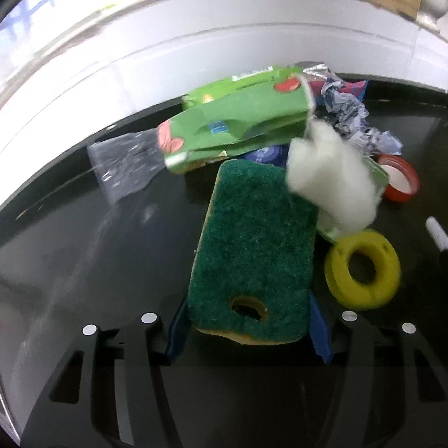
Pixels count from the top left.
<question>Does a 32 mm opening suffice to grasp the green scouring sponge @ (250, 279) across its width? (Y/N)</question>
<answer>N</answer>
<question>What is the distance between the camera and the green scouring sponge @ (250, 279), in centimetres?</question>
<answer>About 9.4 cm from the camera.</answer>
